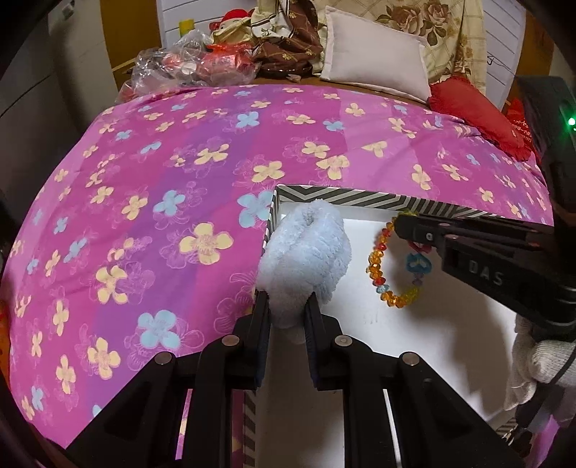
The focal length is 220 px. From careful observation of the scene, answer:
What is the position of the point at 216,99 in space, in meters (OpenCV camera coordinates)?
(-0.153, -0.305, 0.384)

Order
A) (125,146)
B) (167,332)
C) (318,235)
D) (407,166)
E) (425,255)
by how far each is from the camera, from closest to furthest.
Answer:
(318,235)
(167,332)
(425,255)
(407,166)
(125,146)

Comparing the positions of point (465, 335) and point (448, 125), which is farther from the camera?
point (448, 125)

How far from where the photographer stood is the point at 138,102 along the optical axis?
40.0 cm

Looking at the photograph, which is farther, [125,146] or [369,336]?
[125,146]

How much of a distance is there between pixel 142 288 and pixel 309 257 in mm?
150

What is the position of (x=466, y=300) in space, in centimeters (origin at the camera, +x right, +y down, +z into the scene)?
(17.0, 5.5, 15.5)

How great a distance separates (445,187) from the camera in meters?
0.244

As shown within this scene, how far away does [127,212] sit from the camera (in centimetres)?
21.0

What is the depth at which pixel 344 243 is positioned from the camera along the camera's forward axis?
130 millimetres

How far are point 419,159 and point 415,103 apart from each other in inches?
19.91

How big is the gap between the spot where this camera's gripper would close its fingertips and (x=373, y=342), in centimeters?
7.5

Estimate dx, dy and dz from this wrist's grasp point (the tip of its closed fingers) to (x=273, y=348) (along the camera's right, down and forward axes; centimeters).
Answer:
(-1.0, 3.9, 0.9)

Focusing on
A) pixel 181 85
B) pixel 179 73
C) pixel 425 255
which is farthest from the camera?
pixel 179 73

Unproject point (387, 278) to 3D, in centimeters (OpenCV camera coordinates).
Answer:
(8.2, 3.1, 16.8)

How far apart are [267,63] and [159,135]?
18.04 inches

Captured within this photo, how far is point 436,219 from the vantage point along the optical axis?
5.13 inches

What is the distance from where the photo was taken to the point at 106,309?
0.147 metres

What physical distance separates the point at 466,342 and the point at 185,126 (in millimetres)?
478

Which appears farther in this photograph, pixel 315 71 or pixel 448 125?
pixel 315 71

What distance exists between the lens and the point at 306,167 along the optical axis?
24.4 cm

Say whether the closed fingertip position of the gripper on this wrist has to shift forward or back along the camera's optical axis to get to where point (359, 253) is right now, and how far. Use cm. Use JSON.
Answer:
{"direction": "forward", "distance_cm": 5.0}

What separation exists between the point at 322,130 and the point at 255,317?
29.4cm

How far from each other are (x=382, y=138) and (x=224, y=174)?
0.757ft

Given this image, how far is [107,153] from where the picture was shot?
0.919ft

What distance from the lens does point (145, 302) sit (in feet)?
0.507

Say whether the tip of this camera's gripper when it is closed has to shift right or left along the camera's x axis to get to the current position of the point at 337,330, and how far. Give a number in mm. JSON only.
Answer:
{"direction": "right", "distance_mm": 21}
